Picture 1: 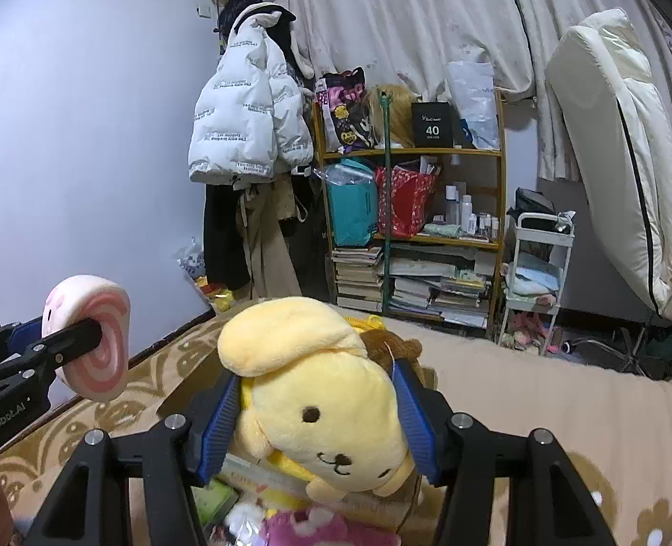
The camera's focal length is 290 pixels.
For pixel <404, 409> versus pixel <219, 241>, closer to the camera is pixel <404, 409>.
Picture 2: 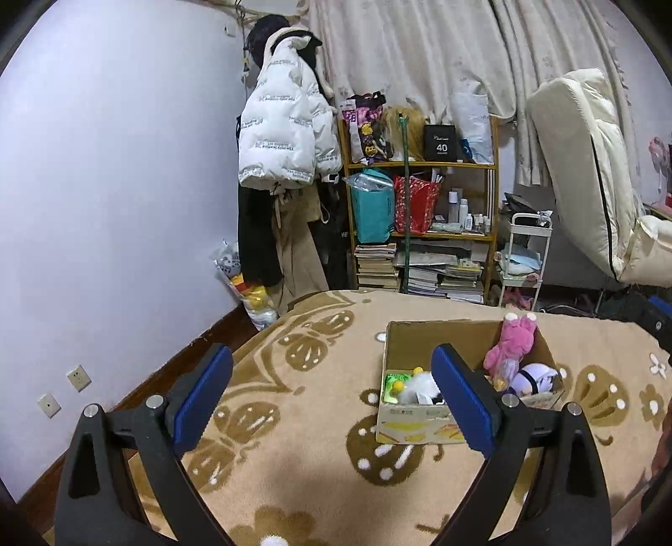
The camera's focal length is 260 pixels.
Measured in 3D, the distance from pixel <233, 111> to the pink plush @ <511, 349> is 59.9 inches.
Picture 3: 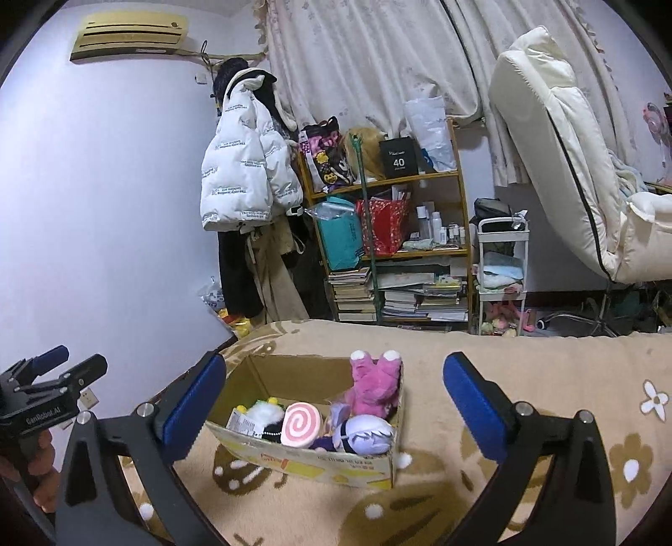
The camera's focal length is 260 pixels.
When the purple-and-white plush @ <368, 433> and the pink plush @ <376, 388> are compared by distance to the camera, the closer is the purple-and-white plush.
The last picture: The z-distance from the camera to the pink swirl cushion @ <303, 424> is 12.2 inches.
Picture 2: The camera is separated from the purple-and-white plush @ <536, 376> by 8.9 inches.
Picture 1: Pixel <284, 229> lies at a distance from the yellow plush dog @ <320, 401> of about 47.2 inches.
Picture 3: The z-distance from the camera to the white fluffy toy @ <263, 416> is 12.2 inches.
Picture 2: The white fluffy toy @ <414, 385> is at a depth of 11.8 inches.
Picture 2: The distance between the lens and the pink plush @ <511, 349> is 11.8 inches.
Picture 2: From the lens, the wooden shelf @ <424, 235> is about 43.8 inches away.
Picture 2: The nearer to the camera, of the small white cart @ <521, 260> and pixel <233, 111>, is the small white cart @ <521, 260>.
